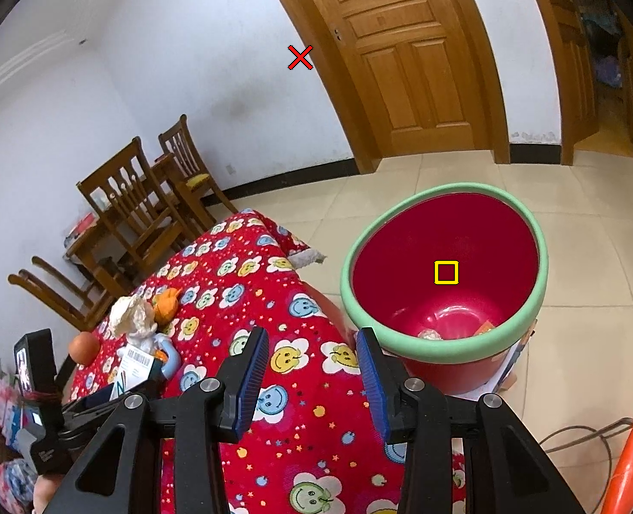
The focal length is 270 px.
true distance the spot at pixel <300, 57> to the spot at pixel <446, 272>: 1.5 m
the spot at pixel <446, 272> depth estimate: 0.4 m
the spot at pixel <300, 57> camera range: 1.2 m
